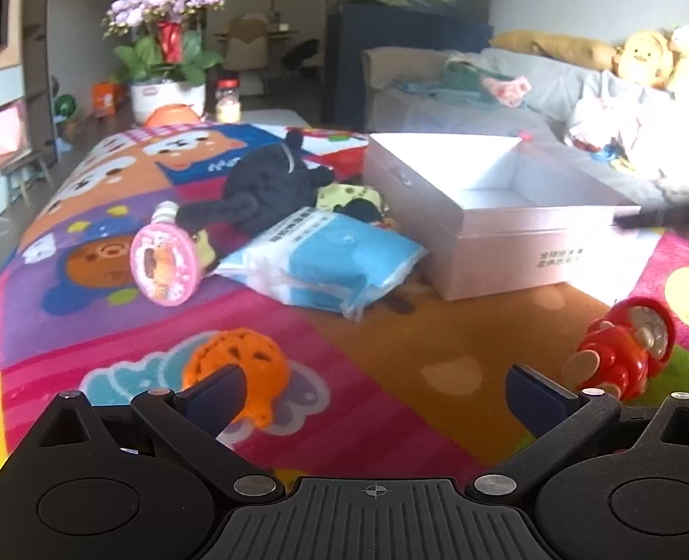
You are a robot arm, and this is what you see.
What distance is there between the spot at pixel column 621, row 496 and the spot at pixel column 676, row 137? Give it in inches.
around 56.3 inches
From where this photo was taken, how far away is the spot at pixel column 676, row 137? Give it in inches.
around 36.4 inches
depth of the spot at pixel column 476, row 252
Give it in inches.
around 10.1 inches
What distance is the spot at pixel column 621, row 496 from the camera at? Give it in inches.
around 1.9 inches
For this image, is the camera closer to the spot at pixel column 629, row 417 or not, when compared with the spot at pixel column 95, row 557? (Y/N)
N
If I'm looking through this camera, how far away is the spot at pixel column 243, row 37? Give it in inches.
around 127.2 inches
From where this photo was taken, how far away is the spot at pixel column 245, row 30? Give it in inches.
around 126.7 inches
